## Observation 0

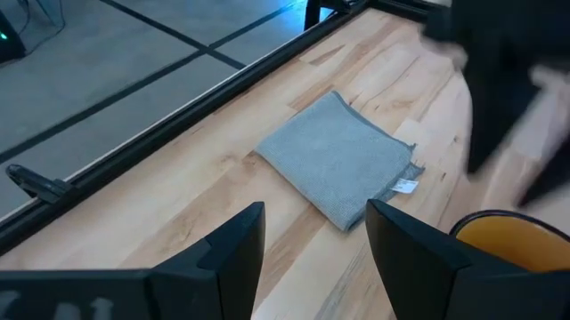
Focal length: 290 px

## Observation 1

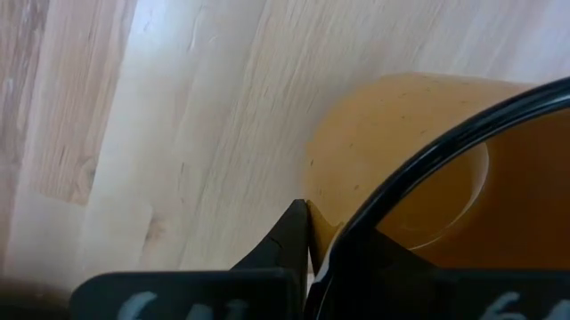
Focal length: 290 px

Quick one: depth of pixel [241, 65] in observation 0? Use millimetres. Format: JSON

{"answer_mm": 2114}

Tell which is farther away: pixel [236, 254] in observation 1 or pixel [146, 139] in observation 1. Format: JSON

{"answer": "pixel [236, 254] in observation 1"}

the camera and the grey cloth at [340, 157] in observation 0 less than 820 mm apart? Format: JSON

{"answer": true}

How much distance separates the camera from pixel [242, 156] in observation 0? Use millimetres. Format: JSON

{"answer_mm": 377}

